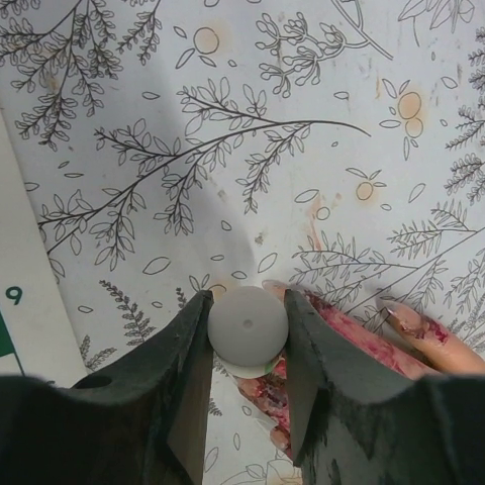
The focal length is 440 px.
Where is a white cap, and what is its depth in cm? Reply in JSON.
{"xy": [248, 320], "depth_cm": 12.3}
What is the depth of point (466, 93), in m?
0.201
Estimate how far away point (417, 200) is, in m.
0.203
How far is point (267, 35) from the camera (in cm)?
16.0
